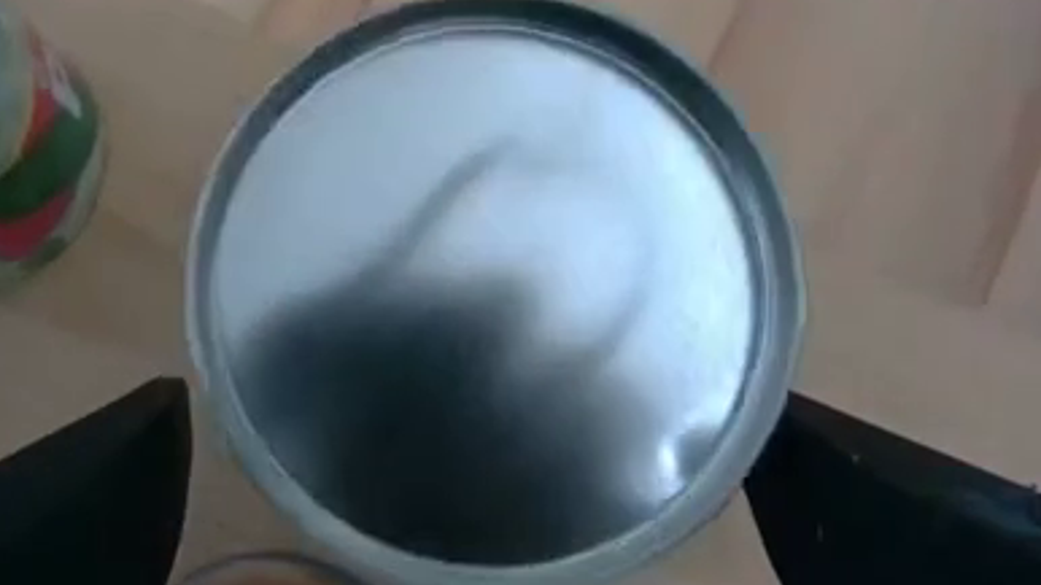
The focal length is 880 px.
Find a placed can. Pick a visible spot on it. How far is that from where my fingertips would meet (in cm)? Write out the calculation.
Where the fingertips would meet: pixel (486, 432), depth: about 11.0 cm
Placed can: pixel (486, 287), depth: about 9.2 cm
Forward = object depth - fingertip depth = 9.2 - 11.0 = -1.8 cm
Right of the fingertips: about -0.2 cm
Down from the fingertips: about -1.8 cm
Total distance = sqrt(forward^2 + right^2 + down^2) = sqrt((-1.8)^2 + (-0.2)^2 + (-1.8)^2) = 2.6 cm
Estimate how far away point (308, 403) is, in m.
0.090
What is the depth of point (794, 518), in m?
0.095
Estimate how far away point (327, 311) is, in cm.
9.2
